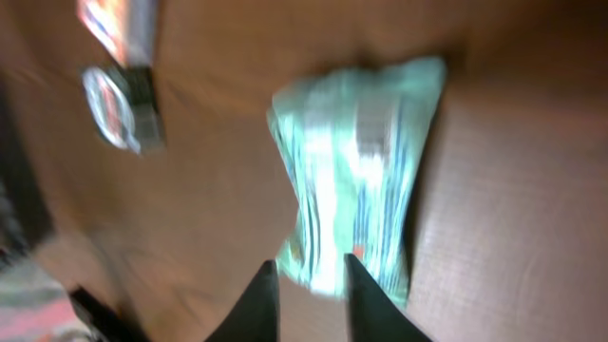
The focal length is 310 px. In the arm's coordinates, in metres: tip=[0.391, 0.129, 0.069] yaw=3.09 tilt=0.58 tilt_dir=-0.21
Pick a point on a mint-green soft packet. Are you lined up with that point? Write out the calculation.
Mint-green soft packet: pixel (349, 118)
Spot straight below the gripper: (375, 207)
Offset right in the picture ≈ -0.012 m
Offset up in the picture ≈ 0.041 m
Picture right, in the arm's axes = (cos(yaw), sin(yaw)) = (cos(3.09), sin(3.09)) = (-0.999, 0.052)
Picture up, in the arm's axes = (-sin(yaw), cos(yaw)) = (-0.052, -0.999)
Move = offset right × picture right + offset up × picture up = -0.012 × (-0.999, 0.052) + 0.041 × (-0.052, -0.999) = (0.010, -0.042) m
New position = tip + move = (0.391, 0.129) + (0.010, -0.042) = (0.401, 0.087) m
Length of the move = √(0.010² + (-0.042)²) = 0.043 m
Lined up (within 0.02 m)? 0.043 ≥ 0.02, so no
